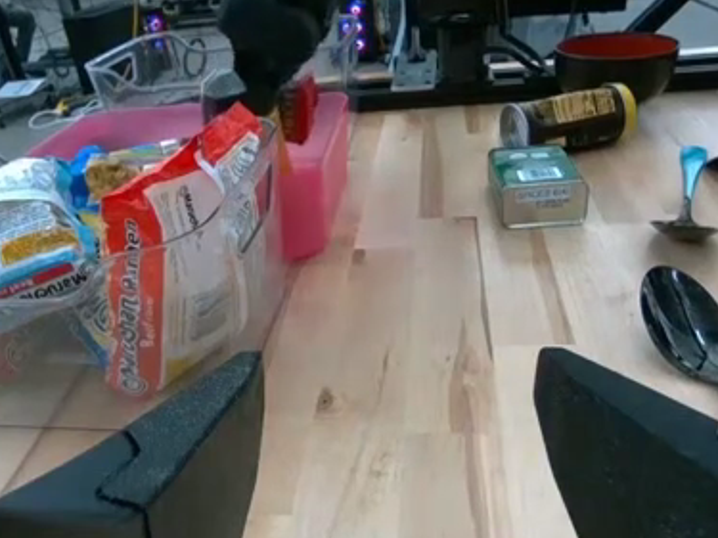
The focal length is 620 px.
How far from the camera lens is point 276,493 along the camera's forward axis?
0.264 metres

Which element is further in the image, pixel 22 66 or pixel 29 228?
pixel 22 66

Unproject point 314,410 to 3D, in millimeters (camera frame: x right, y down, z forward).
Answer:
(-22, 70, 305)

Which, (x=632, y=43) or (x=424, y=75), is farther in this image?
(x=424, y=75)

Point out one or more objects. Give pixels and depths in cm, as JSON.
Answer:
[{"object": "desk", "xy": [378, 357], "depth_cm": 33.6}]

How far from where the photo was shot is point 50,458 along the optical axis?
29.4cm

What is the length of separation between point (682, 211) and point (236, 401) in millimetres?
404

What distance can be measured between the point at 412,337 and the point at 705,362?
5.66 inches

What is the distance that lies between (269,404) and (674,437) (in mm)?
257

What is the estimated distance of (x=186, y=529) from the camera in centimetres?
6.9

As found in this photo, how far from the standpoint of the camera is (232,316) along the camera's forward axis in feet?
1.016

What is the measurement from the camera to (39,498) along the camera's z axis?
0.058 metres

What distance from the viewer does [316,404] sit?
1.010 ft

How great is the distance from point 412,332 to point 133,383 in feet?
0.497

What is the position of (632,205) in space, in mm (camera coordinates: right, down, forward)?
(201, -47, 459)

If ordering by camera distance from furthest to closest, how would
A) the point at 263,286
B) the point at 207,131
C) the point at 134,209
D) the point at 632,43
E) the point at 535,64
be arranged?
the point at 535,64, the point at 632,43, the point at 263,286, the point at 207,131, the point at 134,209

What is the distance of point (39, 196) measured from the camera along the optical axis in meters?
0.319

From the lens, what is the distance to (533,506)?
24.8cm
